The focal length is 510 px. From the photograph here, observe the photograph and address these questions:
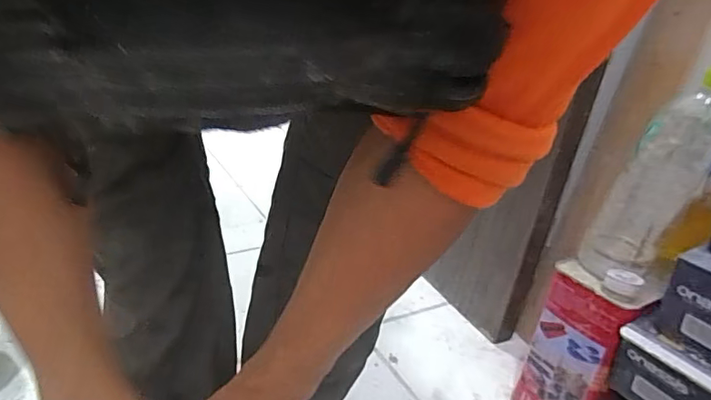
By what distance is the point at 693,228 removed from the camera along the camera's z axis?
0.672 m

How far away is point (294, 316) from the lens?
0.351 metres

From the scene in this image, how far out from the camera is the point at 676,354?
2.010ft

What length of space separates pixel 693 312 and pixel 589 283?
0.115 meters

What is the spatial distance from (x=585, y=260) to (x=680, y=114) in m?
0.200

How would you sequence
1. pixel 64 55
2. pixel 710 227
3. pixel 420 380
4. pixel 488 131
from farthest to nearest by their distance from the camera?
pixel 420 380 > pixel 710 227 > pixel 488 131 > pixel 64 55

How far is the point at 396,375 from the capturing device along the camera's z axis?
80.7 cm

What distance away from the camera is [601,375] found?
0.679 m

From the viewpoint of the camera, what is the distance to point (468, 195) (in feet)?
0.974

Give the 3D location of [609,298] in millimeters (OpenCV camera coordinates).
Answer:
(292, 119, 666)

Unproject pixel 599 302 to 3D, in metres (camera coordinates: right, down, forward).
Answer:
(0.284, 0.124, 0.671)

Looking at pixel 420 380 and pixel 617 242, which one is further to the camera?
pixel 420 380

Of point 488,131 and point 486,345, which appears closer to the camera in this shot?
point 488,131

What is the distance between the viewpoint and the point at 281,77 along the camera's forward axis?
21.5 centimetres

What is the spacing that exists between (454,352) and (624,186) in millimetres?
375

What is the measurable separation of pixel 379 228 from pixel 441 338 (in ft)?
2.098

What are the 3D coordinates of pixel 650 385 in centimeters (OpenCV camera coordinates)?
(32.5, 21.1, 64.0)

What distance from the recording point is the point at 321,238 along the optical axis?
0.349m

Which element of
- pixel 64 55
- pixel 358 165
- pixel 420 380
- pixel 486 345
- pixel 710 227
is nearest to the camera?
pixel 64 55

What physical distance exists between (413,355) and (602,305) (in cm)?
29.9

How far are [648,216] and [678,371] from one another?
0.577 feet

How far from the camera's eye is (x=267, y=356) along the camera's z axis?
1.184 feet

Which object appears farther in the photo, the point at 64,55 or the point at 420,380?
the point at 420,380
